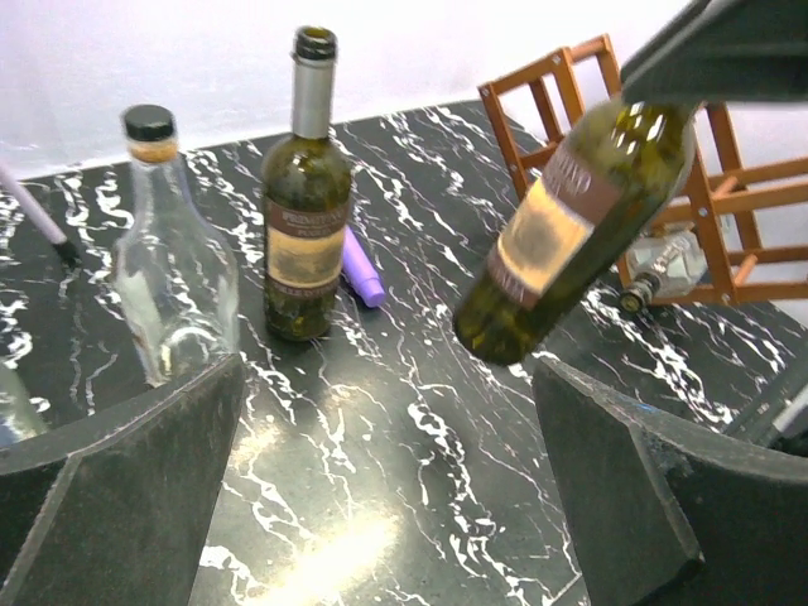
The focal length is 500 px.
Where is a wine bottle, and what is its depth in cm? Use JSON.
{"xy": [307, 173], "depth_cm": 37.7}
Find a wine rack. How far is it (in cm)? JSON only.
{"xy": [708, 196], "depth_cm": 52.2}
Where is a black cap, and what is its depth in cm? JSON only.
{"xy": [147, 123], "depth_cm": 28.8}
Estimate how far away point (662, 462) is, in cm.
8.1
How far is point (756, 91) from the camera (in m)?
0.23
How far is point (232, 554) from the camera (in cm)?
37.2
